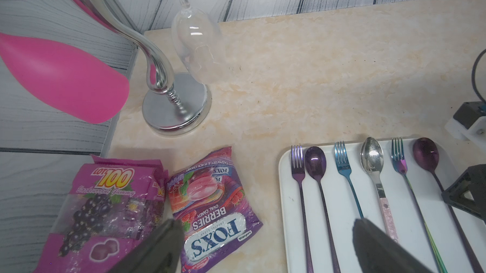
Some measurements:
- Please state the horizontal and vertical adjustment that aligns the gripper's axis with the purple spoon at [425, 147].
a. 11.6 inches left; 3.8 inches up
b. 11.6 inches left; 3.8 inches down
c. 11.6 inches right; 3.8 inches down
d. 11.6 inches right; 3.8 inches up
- c
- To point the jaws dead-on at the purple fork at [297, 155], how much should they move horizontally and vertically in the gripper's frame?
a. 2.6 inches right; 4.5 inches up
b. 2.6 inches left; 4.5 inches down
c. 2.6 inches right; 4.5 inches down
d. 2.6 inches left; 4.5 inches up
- c
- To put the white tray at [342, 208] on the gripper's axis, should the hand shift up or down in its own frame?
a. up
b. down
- b
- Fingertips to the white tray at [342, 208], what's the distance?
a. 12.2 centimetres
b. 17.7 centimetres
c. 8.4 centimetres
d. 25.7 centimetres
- d
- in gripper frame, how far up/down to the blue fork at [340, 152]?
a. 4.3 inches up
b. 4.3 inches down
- b
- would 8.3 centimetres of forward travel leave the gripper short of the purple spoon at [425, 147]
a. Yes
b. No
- a
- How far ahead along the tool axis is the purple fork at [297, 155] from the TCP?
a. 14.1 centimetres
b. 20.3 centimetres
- b
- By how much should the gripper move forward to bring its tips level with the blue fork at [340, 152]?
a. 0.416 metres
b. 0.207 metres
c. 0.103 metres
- b
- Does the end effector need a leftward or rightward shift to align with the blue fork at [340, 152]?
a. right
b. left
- a
